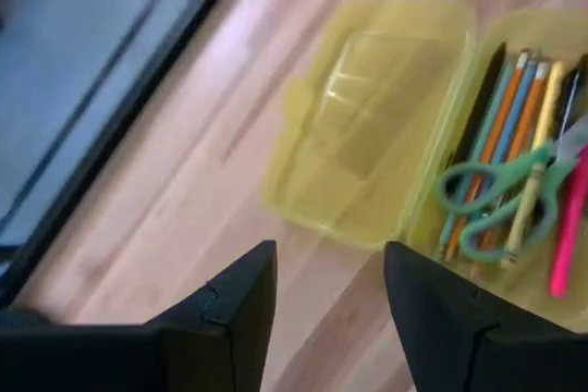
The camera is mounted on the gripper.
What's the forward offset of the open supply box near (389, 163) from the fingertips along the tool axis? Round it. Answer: 21 centimetres.
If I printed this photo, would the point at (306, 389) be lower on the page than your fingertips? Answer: Yes.
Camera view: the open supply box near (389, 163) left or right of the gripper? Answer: Right.
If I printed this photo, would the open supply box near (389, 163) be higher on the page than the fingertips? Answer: Yes.
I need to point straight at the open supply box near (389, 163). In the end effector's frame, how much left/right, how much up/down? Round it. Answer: Right: 6 centimetres / down: 2 centimetres.
